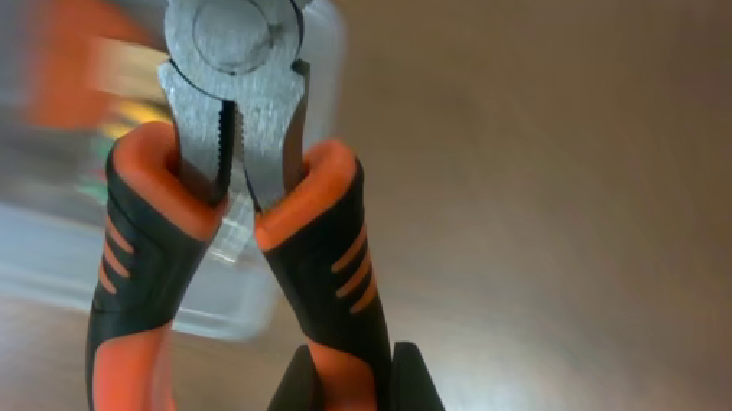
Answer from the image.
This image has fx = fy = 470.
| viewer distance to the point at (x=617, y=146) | 33.8 cm |
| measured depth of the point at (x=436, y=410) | 6.7 cm |
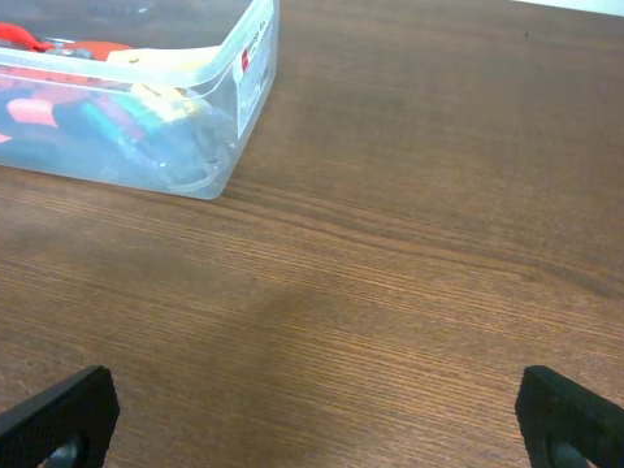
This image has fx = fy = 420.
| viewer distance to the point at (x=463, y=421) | 20.3 cm |
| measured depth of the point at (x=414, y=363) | 22.0 cm |
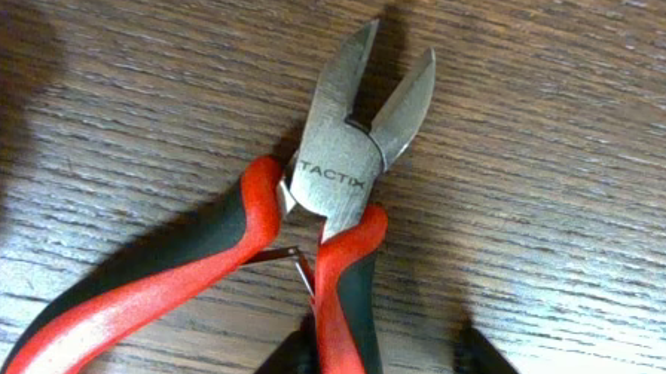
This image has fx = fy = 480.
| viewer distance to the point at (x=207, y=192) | 8.7 cm |
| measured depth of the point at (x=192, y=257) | 8.0 cm |
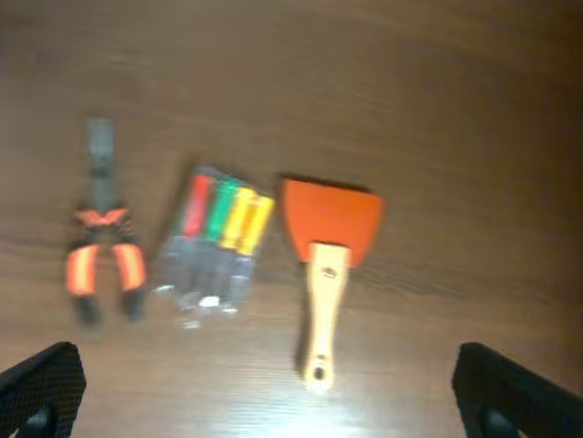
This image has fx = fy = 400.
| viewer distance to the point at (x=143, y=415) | 31.0 cm |
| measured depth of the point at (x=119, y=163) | 32.2 cm |
